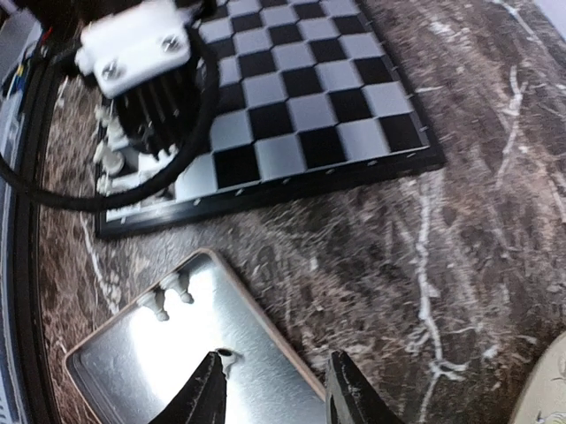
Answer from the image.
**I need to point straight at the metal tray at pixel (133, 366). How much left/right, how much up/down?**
Move the gripper 111 mm to the left and 106 mm down.

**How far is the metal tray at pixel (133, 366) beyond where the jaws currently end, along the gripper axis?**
65 mm from the fingertips.

